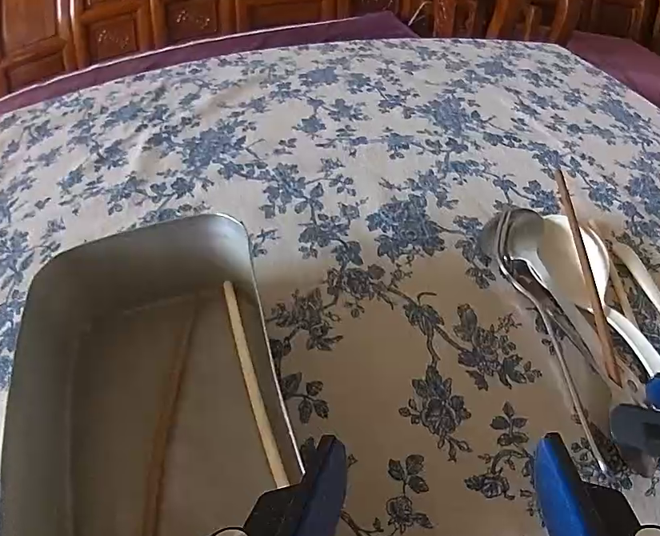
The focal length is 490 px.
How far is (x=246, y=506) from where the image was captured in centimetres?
18.9

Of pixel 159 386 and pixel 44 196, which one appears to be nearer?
pixel 159 386

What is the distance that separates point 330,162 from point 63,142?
0.320 meters

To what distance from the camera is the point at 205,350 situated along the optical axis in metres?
0.253

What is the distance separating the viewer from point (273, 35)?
1091 millimetres

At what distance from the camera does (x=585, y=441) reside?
7.81 inches

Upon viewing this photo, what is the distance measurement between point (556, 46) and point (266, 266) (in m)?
0.684

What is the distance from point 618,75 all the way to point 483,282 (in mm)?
889

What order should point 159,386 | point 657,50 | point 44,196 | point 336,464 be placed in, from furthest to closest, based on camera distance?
point 657,50, point 44,196, point 159,386, point 336,464

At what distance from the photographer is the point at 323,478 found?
9.8cm

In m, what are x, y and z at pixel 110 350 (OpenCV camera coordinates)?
(-0.126, 0.042, 0.257)

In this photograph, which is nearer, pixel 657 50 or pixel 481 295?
pixel 481 295

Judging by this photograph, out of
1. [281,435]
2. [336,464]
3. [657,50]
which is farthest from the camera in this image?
[657,50]

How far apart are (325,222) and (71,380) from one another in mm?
190

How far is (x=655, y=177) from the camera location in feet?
1.258

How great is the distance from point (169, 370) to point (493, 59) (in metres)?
0.585

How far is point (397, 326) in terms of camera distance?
0.853 feet

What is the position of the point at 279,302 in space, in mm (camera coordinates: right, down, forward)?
(-29, 19, 278)

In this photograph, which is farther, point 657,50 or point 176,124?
point 657,50

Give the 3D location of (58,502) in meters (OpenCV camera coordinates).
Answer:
(-0.128, 0.096, 0.179)

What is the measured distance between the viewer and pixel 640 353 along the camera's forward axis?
22.2 cm

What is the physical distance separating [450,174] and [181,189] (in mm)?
211

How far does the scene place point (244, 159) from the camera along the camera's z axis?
40.1 centimetres
